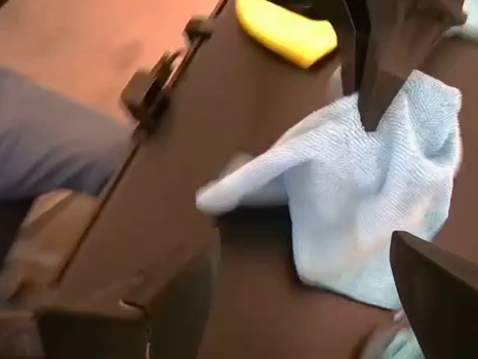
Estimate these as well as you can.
**Robot self-check: advance 10 in in gripper direction; still short of the towel at x=361, y=182?
a: No
b: Yes**
a

